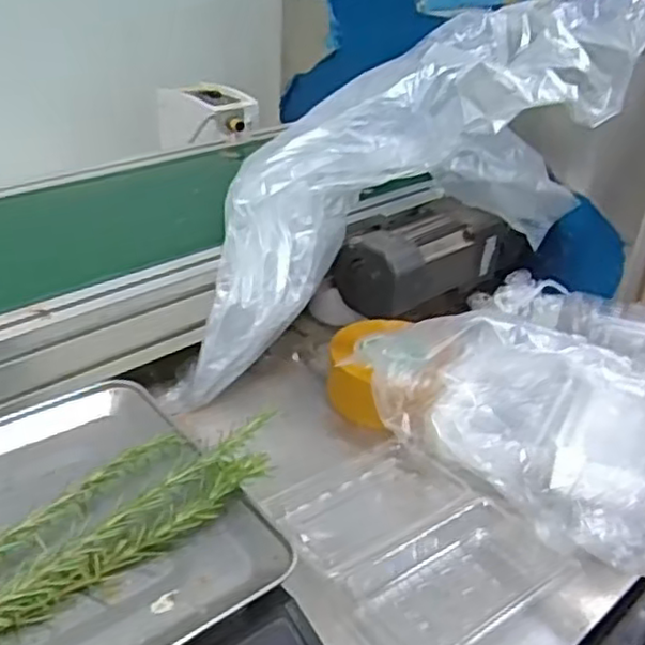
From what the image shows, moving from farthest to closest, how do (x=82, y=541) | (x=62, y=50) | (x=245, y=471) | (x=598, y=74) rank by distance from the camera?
(x=62, y=50) > (x=598, y=74) > (x=245, y=471) > (x=82, y=541)

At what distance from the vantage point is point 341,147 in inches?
29.37

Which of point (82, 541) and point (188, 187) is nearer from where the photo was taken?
point (82, 541)

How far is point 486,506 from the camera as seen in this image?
24.28 inches

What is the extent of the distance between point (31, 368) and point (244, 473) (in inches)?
10.52

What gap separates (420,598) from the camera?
0.556 meters

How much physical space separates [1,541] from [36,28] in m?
1.746

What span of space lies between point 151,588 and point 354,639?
0.554 feet

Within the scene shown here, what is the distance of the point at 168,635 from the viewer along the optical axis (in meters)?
0.411

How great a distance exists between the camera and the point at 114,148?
2022mm

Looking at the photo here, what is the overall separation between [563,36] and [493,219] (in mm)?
218

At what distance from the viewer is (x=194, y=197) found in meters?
0.898

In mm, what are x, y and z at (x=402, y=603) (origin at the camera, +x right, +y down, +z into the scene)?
(61, 213, 552)

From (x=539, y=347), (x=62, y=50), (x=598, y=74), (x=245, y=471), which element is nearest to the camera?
(x=245, y=471)

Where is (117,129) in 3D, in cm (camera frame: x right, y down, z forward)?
(-55.9, -52.4, 200.5)

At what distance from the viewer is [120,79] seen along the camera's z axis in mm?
1963

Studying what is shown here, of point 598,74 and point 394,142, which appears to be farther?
point 598,74

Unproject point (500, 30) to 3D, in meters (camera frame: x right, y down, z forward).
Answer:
(0.212, -0.348, 0.891)

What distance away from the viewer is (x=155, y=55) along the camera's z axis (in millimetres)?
1954

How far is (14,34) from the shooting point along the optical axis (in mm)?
1825

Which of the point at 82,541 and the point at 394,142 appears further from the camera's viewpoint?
the point at 394,142

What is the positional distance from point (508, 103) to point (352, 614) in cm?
54.4

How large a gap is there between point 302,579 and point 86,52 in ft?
5.699
